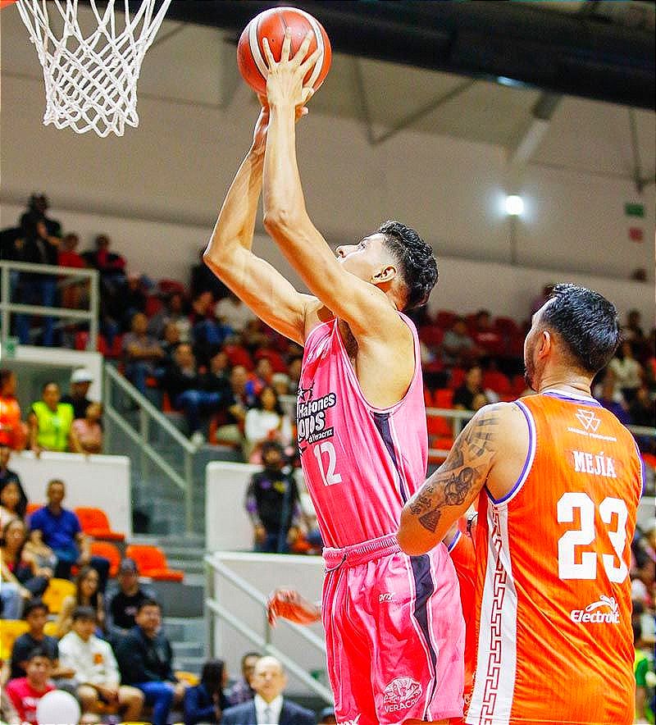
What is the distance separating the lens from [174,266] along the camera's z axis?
18.5 meters

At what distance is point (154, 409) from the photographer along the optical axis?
14.3 m

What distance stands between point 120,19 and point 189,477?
7.37m

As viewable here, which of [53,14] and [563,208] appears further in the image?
[563,208]

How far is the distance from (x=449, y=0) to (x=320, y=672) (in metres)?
6.58

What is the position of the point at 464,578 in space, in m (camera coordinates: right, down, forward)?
(0.44, 0.69, 4.02)

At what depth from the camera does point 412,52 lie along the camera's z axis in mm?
12367

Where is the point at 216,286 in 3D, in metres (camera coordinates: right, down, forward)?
(-1.59, -1.08, 17.94)

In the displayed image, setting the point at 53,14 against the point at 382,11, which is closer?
the point at 53,14

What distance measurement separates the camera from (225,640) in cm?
1146

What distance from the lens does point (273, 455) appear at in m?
12.6

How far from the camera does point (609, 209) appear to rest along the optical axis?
2161 centimetres

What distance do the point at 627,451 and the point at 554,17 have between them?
34.4 feet

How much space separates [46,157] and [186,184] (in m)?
2.13

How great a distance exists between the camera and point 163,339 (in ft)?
53.2

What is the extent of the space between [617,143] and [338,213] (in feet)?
17.6

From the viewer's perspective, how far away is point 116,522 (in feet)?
42.4

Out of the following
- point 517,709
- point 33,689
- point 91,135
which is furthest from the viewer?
point 91,135

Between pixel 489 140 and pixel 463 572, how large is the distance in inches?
679

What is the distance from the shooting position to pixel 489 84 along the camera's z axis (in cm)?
1972

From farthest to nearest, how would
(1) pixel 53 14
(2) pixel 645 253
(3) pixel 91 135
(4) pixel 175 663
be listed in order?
(2) pixel 645 253 > (3) pixel 91 135 > (4) pixel 175 663 > (1) pixel 53 14

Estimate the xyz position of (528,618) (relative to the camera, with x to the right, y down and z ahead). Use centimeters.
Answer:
(53, 67, 332)
